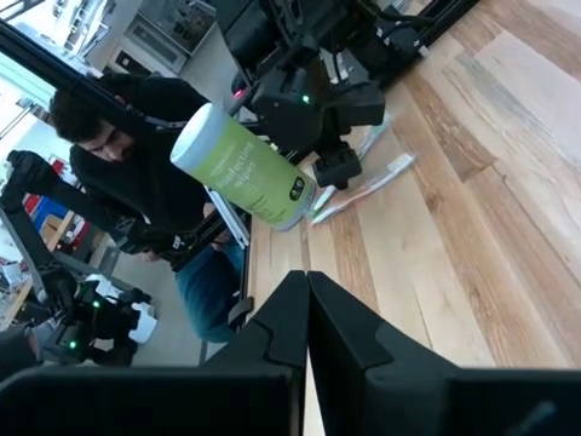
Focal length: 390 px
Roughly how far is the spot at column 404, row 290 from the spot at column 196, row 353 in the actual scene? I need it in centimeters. About 234.0 cm, straight-line.
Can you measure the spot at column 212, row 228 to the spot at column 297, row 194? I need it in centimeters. Roughly 31.7 cm.
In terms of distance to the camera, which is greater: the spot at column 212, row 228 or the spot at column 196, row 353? The spot at column 196, row 353 is deeper.
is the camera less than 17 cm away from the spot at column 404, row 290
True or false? False.
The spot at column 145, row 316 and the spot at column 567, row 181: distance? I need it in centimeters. Roughly 332.3 cm.
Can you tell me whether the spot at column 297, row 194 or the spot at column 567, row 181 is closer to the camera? Closer: the spot at column 567, row 181
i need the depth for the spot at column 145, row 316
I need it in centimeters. That's 321.0 cm.
